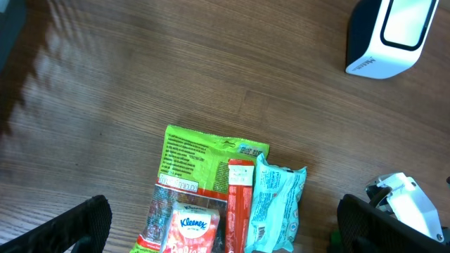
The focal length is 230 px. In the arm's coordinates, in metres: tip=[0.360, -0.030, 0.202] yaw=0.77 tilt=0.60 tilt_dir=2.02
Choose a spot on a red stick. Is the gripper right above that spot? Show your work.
Red stick: pixel (239, 200)
Where the gripper would land: (191, 171)
Offset right in the picture ~ 0.059 m
Offset up in the picture ~ -0.035 m
Picture right, in the arm's axes = (cos(yaw), sin(yaw)) = (cos(0.77), sin(0.77)) = (0.718, 0.696)
Picture up, in the arm's axes = (-sin(yaw), cos(yaw)) = (-0.696, 0.718)
Move = offset right * picture right + offset up * picture up = 0.059 * (0.718, 0.696) + (-0.035) * (-0.696, 0.718) = (0.067, 0.016) m
Target = tip + move = (0.360, -0.030) + (0.067, 0.016) = (0.427, -0.014) m
Distance to move = sqrt(0.067**2 + 0.016**2) = 0.069 m
Lined up (within 0.02 m)? 0.069 >= 0.02, so no
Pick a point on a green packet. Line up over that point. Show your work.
Green packet: pixel (204, 152)
Where the gripper would land: (191, 171)
Offset right in the picture ~ 0.016 m
Offset up in the picture ~ 0.024 m
Picture right, in the arm's axes = (cos(yaw), sin(yaw)) = (cos(0.77), sin(0.77)) = (0.718, 0.696)
Picture up, in the arm's axes = (-sin(yaw), cos(yaw)) = (-0.696, 0.718)
Move = offset right * picture right + offset up * picture up = 0.016 * (0.718, 0.696) + 0.024 * (-0.696, 0.718) = (-0.005, 0.028) m
Target = tip + move = (0.360, -0.030) + (-0.005, 0.028) = (0.355, -0.002) m
Distance to move = sqrt((-0.005)**2 + 0.028**2) = 0.028 m
Lined up before moving (within 0.02 m)? 0.028 >= 0.02, so no
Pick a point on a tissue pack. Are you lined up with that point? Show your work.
Tissue pack: pixel (191, 225)
Where the gripper would land: (191, 171)
Offset right in the picture ~ -0.001 m
Offset up in the picture ~ -0.054 m
Picture right, in the arm's axes = (cos(yaw), sin(yaw)) = (cos(0.77), sin(0.77)) = (0.718, 0.696)
Picture up, in the arm's axes = (-sin(yaw), cos(yaw)) = (-0.696, 0.718)
Move = offset right * picture right + offset up * picture up = -0.001 * (0.718, 0.696) + (-0.054) * (-0.696, 0.718) = (0.037, -0.039) m
Target = tip + move = (0.360, -0.030) + (0.037, -0.039) = (0.397, -0.069) m
Distance to move = sqrt(0.037**2 + (-0.039)**2) = 0.054 m
Lined up (within 0.02 m)? 0.054 >= 0.02, so no
